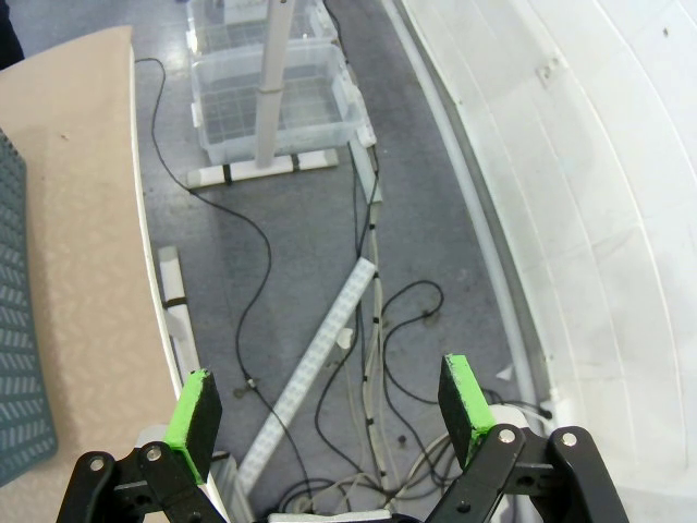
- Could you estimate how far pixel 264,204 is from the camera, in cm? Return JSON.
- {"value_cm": 124.2}
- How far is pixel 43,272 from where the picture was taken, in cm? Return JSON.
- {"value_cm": 26.4}
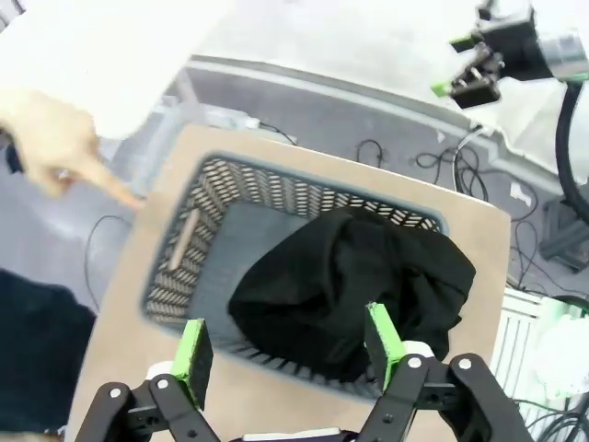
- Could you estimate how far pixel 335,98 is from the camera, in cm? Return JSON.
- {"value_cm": 165.9}
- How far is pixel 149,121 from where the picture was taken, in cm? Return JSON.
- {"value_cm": 164.6}
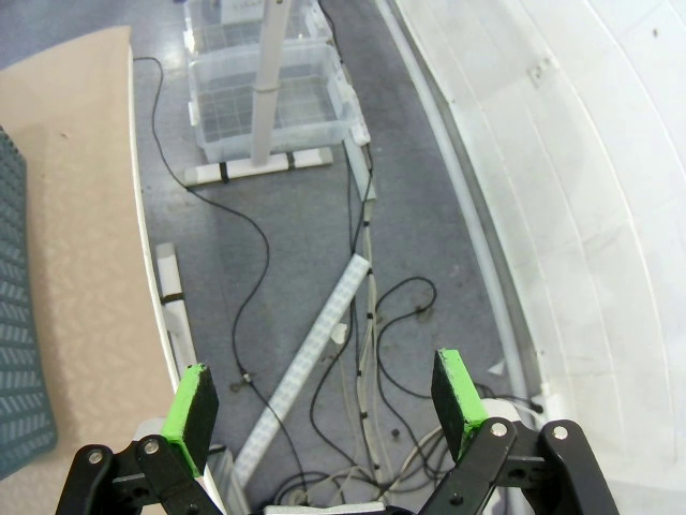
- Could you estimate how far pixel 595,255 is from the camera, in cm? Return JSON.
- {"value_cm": 93.3}
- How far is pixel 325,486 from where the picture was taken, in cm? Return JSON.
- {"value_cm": 107.8}
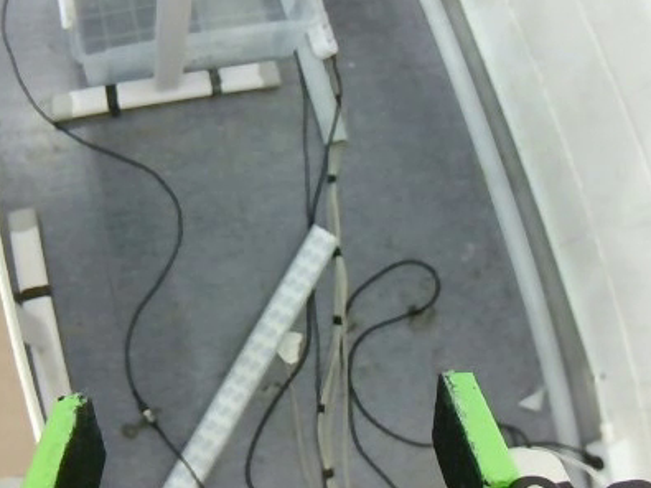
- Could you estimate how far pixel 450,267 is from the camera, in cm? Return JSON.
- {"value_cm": 133.0}
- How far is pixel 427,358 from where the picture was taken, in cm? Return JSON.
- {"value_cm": 126.8}
